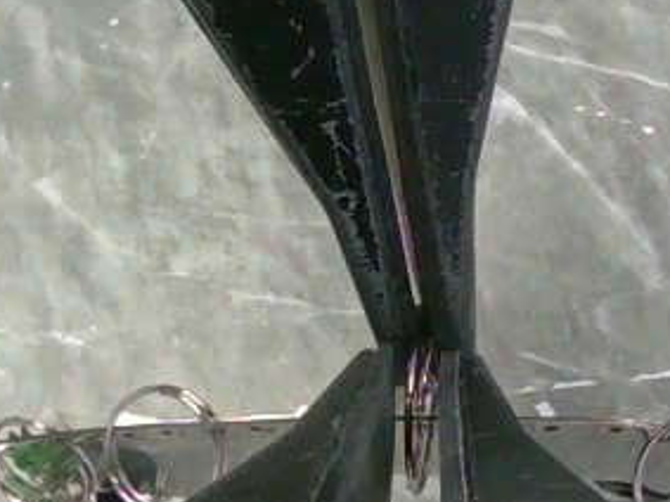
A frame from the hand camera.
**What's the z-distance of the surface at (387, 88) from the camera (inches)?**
Close to 4.7in.

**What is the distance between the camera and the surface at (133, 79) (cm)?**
Roughly 37.7cm.

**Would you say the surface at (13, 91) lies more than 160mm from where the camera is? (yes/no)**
yes

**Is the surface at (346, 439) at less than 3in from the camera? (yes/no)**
no

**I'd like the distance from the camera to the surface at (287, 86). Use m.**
About 0.117m.

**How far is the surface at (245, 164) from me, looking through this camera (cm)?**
Depth: 37.2cm.

